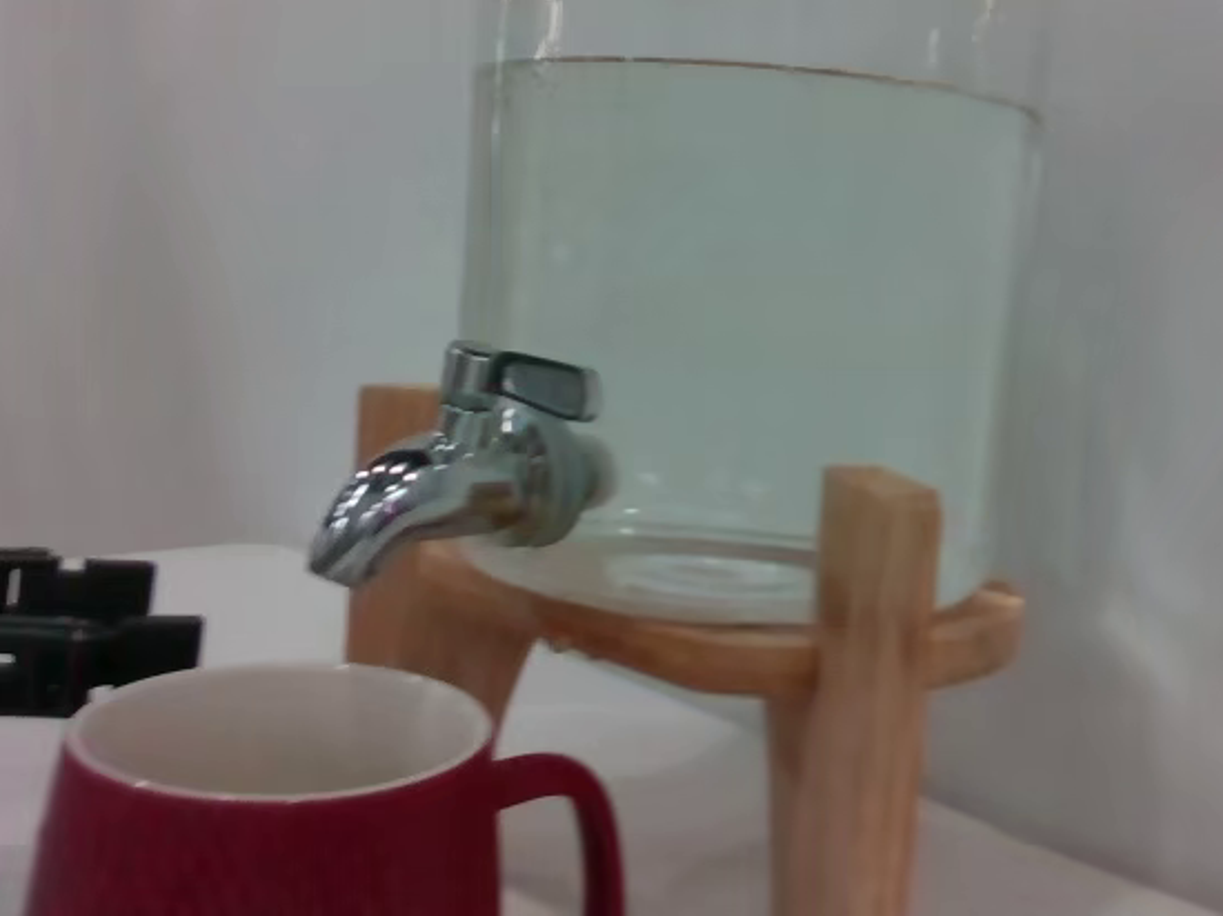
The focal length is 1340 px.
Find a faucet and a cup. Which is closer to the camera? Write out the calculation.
Faucet: pixel (456, 465), depth: about 29.6 cm
Cup: pixel (285, 812), depth: about 23.1 cm
Comparison: 23.1 < 29.6
Answer: cup
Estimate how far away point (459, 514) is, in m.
0.297
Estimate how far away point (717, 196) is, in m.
0.305
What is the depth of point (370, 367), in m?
0.737
